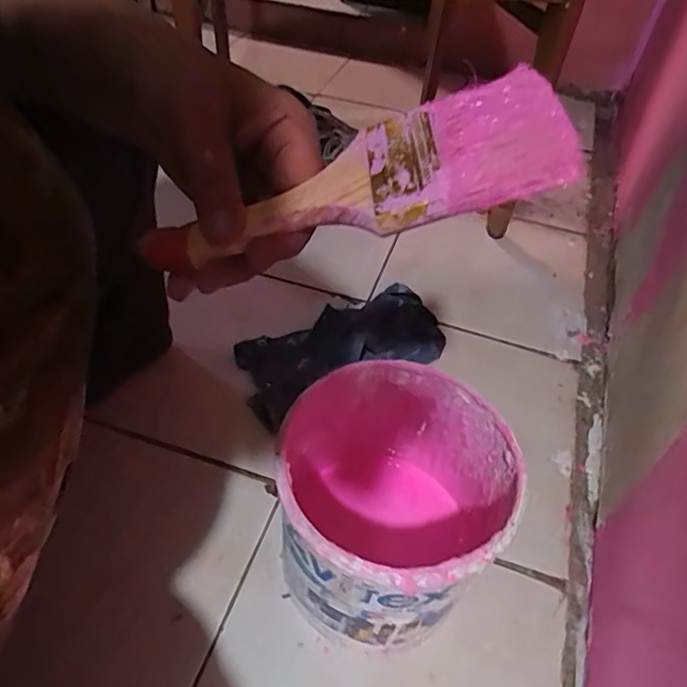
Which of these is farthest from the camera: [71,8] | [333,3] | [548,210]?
[333,3]

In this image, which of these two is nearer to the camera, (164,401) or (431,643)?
(431,643)

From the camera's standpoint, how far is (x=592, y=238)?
0.880m

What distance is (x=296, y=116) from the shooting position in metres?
0.244

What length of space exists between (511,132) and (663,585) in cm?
47.6

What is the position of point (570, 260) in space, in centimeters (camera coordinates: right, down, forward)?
(34.6, -12.6, 83.4)

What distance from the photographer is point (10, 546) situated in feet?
0.662

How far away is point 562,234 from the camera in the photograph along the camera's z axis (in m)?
0.871

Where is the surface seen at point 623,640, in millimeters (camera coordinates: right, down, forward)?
(258, 274, 506)

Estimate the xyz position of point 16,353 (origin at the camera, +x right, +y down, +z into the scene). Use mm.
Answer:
(-134, 4, 224)

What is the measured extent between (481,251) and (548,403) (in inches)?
10.44

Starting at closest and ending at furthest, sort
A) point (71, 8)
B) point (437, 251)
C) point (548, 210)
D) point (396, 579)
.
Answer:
point (71, 8) → point (396, 579) → point (437, 251) → point (548, 210)

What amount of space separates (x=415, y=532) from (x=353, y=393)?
0.488 feet

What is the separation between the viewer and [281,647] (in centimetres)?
47.4

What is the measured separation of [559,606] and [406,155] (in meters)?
0.471

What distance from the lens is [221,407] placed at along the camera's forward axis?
24.59 inches

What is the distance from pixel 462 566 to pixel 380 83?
1.026 metres

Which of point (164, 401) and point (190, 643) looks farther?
point (164, 401)

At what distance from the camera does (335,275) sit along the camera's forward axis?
0.821 m

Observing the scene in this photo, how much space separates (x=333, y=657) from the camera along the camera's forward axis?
0.469m

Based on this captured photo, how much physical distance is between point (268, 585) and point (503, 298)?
1.584 ft

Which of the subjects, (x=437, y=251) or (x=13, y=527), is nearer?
(x=13, y=527)

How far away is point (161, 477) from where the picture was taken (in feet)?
1.904
